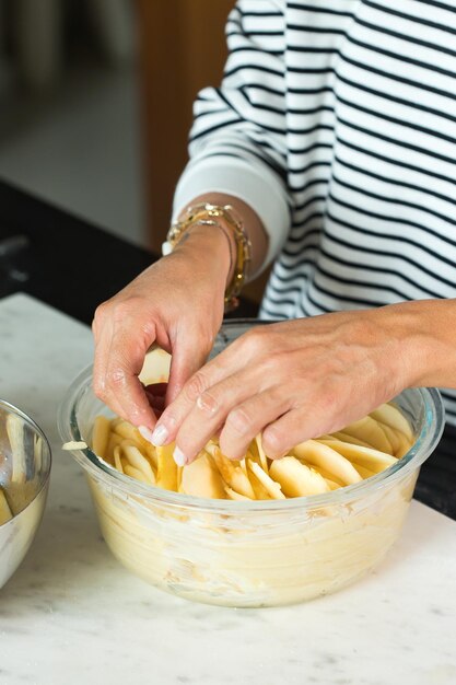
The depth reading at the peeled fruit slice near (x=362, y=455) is 98.1 cm.
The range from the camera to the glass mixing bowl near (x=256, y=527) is 90.8 cm.
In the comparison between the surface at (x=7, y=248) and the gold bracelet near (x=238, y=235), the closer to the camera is the gold bracelet near (x=238, y=235).
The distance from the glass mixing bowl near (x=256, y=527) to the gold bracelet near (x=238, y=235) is 34.7 cm.
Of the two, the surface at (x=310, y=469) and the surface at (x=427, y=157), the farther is the surface at (x=427, y=157).
